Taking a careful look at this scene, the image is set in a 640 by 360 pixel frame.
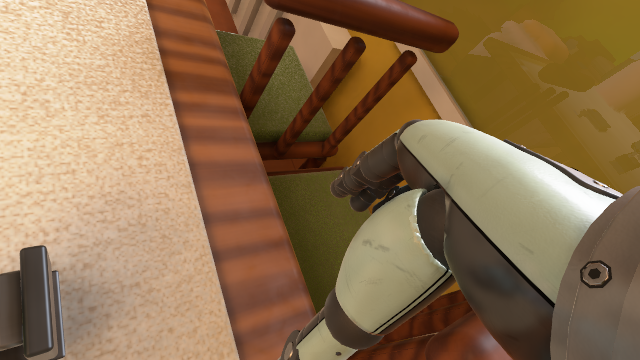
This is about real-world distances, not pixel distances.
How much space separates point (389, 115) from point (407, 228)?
1125 millimetres

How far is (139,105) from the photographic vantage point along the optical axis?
0.383 meters

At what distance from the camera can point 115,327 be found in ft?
0.880

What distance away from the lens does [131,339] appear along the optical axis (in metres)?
0.270

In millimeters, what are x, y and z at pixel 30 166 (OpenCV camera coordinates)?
(-263, -12, 295)

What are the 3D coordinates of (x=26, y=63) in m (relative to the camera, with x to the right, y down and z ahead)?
(-0.307, -0.122, 0.341)

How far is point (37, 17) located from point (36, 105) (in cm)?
12.9

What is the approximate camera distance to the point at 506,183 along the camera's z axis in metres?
0.071

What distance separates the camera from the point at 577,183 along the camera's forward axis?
0.226 feet

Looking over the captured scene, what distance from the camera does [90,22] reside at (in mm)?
407

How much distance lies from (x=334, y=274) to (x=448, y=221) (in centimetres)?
62.0

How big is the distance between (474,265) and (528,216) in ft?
0.047

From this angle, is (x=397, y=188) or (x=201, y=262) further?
(x=201, y=262)

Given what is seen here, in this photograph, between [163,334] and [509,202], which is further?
[163,334]

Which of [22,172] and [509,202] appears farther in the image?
[22,172]

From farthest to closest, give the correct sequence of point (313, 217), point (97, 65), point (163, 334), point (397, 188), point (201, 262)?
point (313, 217) → point (97, 65) → point (201, 262) → point (163, 334) → point (397, 188)

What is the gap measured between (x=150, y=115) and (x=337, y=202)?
47.9cm

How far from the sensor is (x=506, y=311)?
2.36 inches

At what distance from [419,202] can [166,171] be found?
333 mm

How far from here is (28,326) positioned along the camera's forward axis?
19.8 centimetres

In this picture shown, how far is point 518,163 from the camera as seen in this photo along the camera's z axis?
0.250 ft

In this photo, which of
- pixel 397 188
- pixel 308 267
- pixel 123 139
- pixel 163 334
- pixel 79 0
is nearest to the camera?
pixel 397 188

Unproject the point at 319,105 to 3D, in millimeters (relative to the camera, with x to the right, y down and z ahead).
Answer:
(-1, -154, 674)
